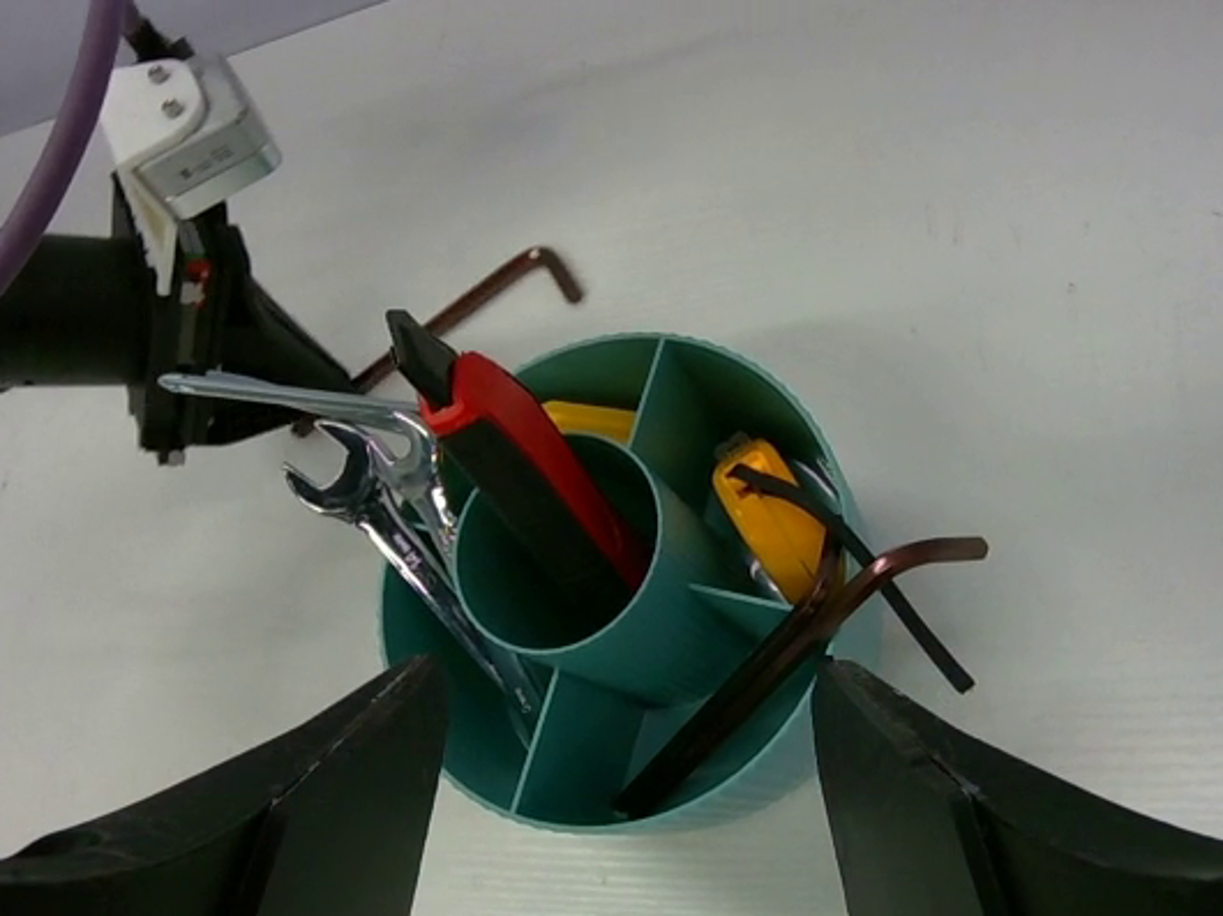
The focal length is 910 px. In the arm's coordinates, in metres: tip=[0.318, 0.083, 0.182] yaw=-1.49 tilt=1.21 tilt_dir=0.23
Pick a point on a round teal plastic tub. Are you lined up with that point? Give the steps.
Round teal plastic tub: at (628, 681)
Where the gripper would land if lowered vertically: (768, 742)
Offset right in the image ~ -0.043 m
Offset up in the image ~ 0.021 m
Image right, in the arm's axes = (cos(yaw), sin(yaw)) = (cos(-1.49), sin(-1.49)) = (0.081, -0.997)
Image up, in the arm's axes = (-sin(yaw), cos(yaw)) = (0.997, 0.081)
Move = offset right * image right + offset up * image up = -0.043 * (0.081, -0.997) + 0.021 * (0.997, 0.081) = (0.017, 0.045) m
Goal = tip + move = (0.318, 0.083) + (0.017, 0.045) = (0.335, 0.128) m
Length of the move = sqrt(0.017**2 + 0.045**2) = 0.048 m
Lined up (within 0.02 m)? 0.048 >= 0.02, so no
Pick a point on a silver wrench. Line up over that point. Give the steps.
Silver wrench: at (358, 497)
Where the gripper would land if lowered vertically: (768, 742)
Offset right in the image ~ -0.119 m
Offset up in the image ~ 0.078 m
Image right, in the arm's axes = (cos(yaw), sin(yaw)) = (cos(-1.49), sin(-1.49)) = (0.081, -0.997)
Image up, in the arm's axes = (-sin(yaw), cos(yaw)) = (0.997, 0.081)
Move = offset right * image right + offset up * image up = -0.119 * (0.081, -0.997) + 0.078 * (0.997, 0.081) = (0.068, 0.125) m
Goal = tip + move = (0.318, 0.083) + (0.068, 0.125) = (0.386, 0.208) m
Length of the move = sqrt(0.068**2 + 0.125**2) = 0.142 m
Lined up before moving (within 0.02 m)? 0.142 >= 0.02, so no
